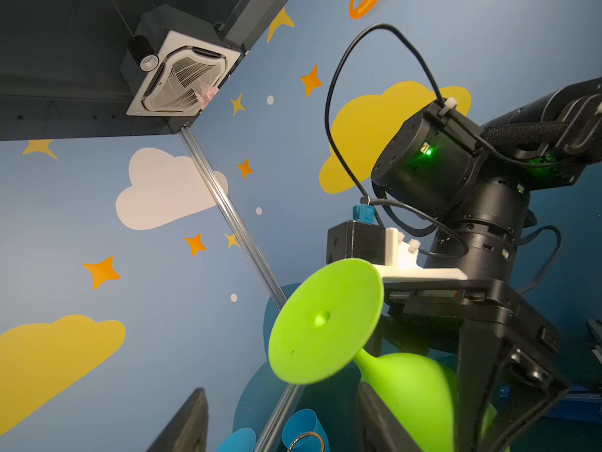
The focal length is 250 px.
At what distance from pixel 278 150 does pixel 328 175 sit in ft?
0.55

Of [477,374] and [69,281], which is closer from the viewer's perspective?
[477,374]

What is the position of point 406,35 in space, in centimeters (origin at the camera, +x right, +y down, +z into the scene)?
(21.4, -36.5, 58.8)

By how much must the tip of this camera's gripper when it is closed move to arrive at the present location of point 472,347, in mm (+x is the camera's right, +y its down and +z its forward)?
(109, 8, 64)

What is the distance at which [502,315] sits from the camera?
0.15m

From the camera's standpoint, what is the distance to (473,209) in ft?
0.74

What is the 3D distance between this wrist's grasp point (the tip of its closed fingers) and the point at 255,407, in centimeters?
73.6

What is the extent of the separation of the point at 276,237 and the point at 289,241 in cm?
5.0

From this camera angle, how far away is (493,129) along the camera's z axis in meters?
0.23

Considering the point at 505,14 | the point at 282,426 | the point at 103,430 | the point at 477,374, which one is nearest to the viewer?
the point at 477,374

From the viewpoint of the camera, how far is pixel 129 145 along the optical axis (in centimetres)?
68.5

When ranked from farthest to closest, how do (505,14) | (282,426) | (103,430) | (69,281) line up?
(282,426) → (505,14) → (69,281) → (103,430)

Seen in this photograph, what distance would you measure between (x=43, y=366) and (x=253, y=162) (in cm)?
65.7

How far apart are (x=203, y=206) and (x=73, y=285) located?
0.41 metres

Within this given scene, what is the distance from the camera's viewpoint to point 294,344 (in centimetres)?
14.7

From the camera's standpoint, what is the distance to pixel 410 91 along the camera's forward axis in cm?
61.0

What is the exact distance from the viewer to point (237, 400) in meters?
0.64

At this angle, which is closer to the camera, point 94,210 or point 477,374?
point 477,374

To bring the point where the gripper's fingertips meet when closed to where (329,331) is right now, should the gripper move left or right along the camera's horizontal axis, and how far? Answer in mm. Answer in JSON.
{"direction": "right", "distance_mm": 24}

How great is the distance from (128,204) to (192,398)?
26.78 inches

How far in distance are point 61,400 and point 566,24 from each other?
105.3 centimetres

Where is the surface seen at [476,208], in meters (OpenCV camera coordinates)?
(0.144, -0.012, 0.227)

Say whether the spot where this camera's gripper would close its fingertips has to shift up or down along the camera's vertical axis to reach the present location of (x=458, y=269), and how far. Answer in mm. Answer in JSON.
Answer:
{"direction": "up", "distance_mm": 26}

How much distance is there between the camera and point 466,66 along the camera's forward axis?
1.856 ft

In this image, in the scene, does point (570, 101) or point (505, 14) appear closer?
point (570, 101)

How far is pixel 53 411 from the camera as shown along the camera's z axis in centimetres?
36.8

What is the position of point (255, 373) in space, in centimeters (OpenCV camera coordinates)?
(-13.9, 41.6, 72.0)
